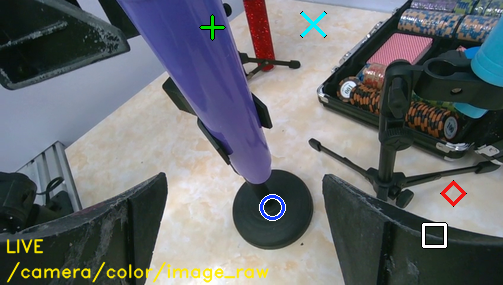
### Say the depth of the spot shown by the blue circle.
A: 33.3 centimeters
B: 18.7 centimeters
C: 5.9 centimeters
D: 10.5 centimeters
A: 33.3 centimeters

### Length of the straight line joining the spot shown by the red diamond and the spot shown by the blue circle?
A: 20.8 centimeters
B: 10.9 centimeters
A: 20.8 centimeters

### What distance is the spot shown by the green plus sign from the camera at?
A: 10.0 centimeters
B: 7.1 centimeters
A: 10.0 centimeters

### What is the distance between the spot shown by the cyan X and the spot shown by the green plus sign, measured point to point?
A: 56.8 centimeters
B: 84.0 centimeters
A: 56.8 centimeters

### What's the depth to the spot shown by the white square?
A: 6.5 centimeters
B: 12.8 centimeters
A: 6.5 centimeters

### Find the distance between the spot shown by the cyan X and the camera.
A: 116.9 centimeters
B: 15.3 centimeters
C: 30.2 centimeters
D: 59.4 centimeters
D: 59.4 centimeters

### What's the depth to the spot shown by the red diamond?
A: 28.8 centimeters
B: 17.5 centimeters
A: 28.8 centimeters

